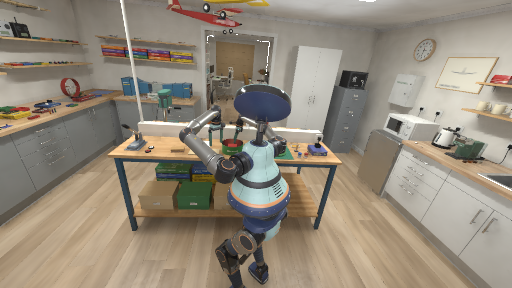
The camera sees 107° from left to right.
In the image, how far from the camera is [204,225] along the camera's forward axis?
6.704 feet

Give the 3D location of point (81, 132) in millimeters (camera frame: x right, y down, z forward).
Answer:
(-2438, -161, 2651)

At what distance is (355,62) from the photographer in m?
3.914

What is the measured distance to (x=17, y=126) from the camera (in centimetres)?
184.7

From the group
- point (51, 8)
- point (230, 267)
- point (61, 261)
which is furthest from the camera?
point (51, 8)

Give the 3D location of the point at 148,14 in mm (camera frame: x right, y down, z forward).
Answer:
(-1864, -2246, 3291)

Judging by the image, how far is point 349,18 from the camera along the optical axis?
3077 mm

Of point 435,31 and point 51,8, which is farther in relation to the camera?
point 51,8

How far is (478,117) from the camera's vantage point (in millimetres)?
2136

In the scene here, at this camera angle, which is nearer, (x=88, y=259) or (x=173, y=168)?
(x=88, y=259)

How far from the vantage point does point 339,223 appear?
2.236m

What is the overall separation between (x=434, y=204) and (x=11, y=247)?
404.7 cm

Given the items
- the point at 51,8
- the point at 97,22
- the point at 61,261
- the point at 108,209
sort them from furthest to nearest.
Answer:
the point at 97,22, the point at 51,8, the point at 108,209, the point at 61,261

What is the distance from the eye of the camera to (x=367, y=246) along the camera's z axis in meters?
1.979

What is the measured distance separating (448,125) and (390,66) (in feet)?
4.934

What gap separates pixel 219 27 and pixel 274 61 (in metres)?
1.179

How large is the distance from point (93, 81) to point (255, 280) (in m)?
4.419

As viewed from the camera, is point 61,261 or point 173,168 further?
point 173,168

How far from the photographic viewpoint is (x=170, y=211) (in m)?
1.921

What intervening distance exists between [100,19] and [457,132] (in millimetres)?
5596

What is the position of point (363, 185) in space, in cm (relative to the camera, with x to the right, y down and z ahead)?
(170.3, 65.7, 300.6)

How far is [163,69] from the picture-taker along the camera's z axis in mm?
3668

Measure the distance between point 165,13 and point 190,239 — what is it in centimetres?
364.0
